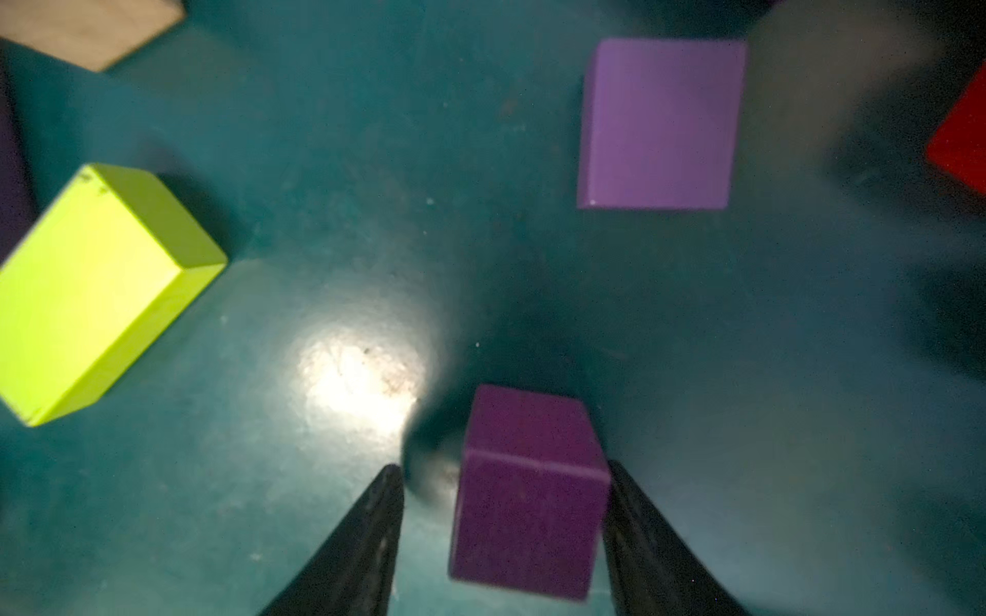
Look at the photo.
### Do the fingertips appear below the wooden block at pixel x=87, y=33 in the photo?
yes

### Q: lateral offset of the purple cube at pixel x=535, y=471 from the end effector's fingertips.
0.008 m to the right

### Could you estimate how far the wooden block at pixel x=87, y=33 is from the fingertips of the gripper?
0.143 m

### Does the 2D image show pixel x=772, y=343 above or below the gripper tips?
above

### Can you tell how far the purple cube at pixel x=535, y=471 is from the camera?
0.066 m

